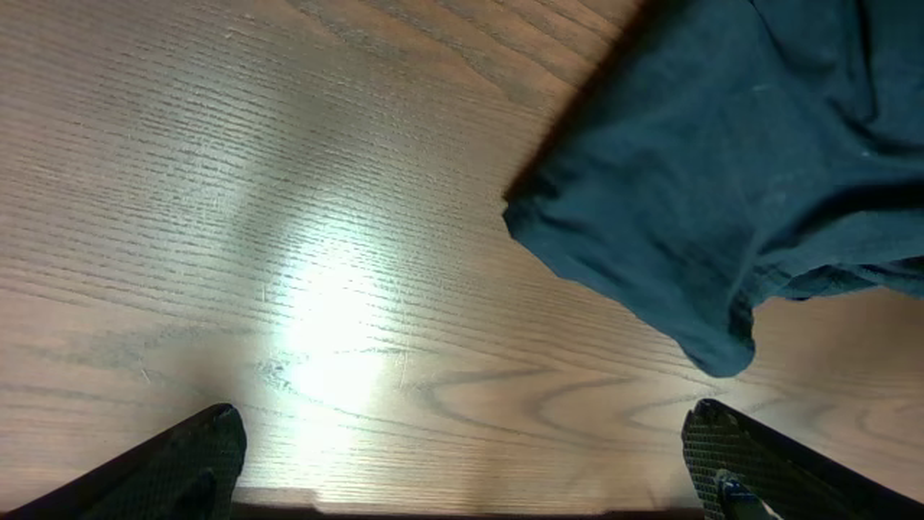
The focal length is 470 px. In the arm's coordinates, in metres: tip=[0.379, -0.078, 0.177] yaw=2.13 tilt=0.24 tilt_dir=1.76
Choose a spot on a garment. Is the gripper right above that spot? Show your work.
Garment: pixel (724, 189)
Going straight down, the gripper lands at: (386, 146)
Gap right in the image ~ 0.200 m
Gap up in the image ~ -0.032 m
Image right, in the arm's axes = (cos(yaw), sin(yaw)) = (cos(2.13), sin(2.13)) = (-0.531, 0.848)
Image up, in the arm's axes = (-sin(yaw), cos(yaw)) = (-0.848, -0.531)
Move = gap right * image right + gap up * image up = 0.200 * (-0.531, 0.848) + (-0.032) * (-0.848, -0.531) = (-0.079, 0.187) m
Goal = tip + move = (0.379, -0.078) + (-0.079, 0.187) = (0.300, 0.109) m
Length of the move = sqrt((-0.079)**2 + 0.187**2) = 0.203 m
Lined up (within 0.02 m)? 0.203 >= 0.02, so no
